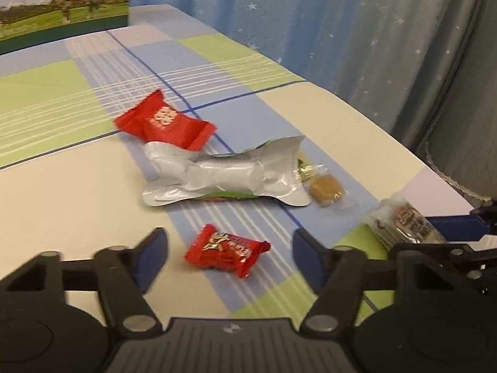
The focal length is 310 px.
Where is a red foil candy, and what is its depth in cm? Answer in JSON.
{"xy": [214, 249], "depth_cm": 16.2}
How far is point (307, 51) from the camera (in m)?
0.899
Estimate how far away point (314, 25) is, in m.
0.838
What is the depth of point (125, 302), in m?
0.067
